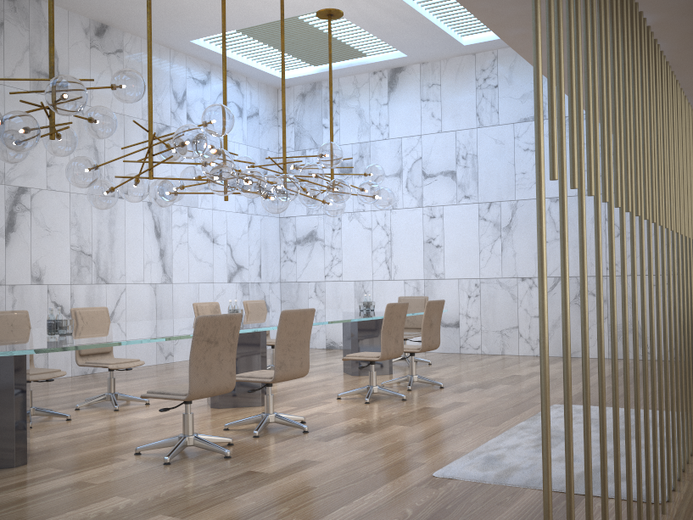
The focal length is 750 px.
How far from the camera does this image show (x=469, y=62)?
41.5 ft

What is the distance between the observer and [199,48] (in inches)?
473

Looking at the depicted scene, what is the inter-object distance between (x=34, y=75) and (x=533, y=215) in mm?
7619

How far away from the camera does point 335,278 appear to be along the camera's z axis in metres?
13.9

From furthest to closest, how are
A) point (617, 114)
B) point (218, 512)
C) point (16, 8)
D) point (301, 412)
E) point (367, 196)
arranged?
1. point (16, 8)
2. point (367, 196)
3. point (301, 412)
4. point (218, 512)
5. point (617, 114)

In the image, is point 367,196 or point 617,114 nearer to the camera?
point 617,114

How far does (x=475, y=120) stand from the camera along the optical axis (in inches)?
496

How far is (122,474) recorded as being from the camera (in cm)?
474

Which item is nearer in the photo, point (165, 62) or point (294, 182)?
point (294, 182)

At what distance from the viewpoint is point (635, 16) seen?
11.4 feet

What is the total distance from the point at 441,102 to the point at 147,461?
366 inches

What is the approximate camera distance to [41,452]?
5.41 m

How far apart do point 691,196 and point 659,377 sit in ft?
6.96

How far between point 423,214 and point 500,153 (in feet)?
5.38

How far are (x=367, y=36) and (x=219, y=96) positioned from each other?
283 cm

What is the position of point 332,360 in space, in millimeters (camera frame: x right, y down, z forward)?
(-215, 1579, 11846)

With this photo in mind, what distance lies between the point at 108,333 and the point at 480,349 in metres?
7.87

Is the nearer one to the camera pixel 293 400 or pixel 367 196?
pixel 293 400

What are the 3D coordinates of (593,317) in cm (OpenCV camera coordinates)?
(377, 88, 1158)

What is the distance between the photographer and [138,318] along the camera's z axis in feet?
36.7

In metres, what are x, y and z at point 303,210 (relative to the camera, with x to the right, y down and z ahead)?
(-0.82, -0.93, 14.24)

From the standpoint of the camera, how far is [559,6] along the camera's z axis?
221 cm

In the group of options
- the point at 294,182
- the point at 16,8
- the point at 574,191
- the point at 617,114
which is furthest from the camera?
the point at 574,191
